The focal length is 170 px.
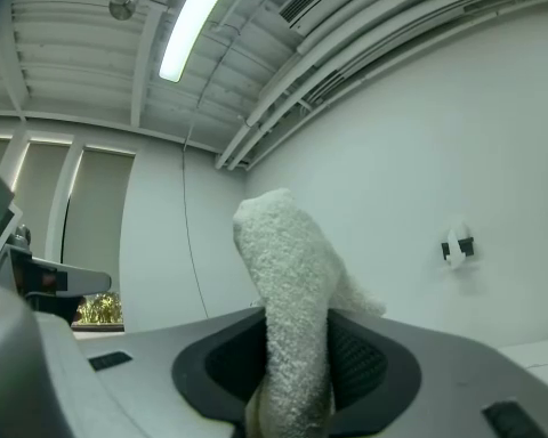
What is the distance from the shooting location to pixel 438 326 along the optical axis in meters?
0.639

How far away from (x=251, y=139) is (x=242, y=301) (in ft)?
6.672

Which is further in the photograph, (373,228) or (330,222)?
(330,222)

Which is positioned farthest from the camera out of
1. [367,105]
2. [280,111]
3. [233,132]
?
[233,132]

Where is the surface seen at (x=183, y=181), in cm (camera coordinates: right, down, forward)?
(-119.9, -48.1, 214.1)

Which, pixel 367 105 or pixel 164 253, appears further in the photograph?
pixel 164 253

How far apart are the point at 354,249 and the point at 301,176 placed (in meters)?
0.907

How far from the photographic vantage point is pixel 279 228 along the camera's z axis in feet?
0.358

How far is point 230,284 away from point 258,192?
1280mm

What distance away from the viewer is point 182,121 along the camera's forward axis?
6.449 feet

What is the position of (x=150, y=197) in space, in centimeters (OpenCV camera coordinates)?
(-148.8, -24.8, 186.0)

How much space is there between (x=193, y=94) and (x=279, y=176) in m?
1.384

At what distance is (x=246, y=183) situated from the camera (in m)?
2.677

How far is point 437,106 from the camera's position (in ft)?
2.304

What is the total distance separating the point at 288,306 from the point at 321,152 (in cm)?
164.4

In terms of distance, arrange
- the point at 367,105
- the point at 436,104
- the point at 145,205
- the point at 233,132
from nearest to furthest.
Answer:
the point at 436,104, the point at 367,105, the point at 145,205, the point at 233,132

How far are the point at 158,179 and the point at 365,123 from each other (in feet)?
7.694

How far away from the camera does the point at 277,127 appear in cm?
214.0

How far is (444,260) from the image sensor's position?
2.244ft

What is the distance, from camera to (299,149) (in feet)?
5.801

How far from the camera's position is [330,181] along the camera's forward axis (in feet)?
4.627

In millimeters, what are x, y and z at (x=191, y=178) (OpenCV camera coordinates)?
(-1125, -541, 2217)

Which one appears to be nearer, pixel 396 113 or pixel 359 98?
pixel 396 113
